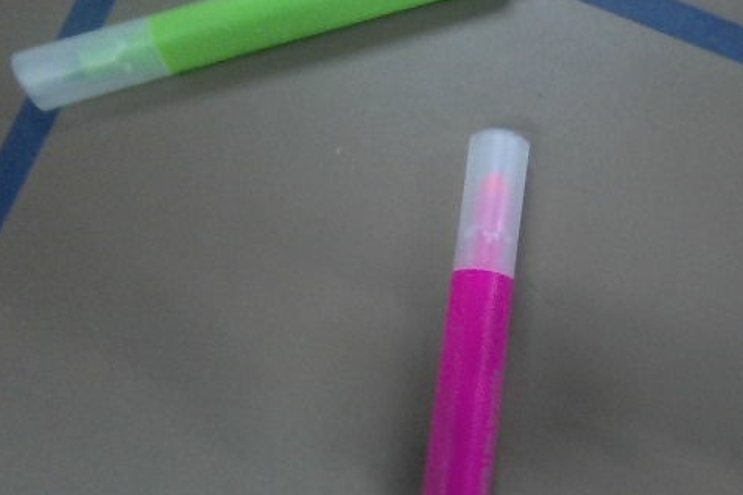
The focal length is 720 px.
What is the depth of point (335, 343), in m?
0.185
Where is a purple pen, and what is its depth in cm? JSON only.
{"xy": [475, 332], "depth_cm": 17.3}
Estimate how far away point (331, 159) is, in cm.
19.0
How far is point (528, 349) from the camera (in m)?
0.184
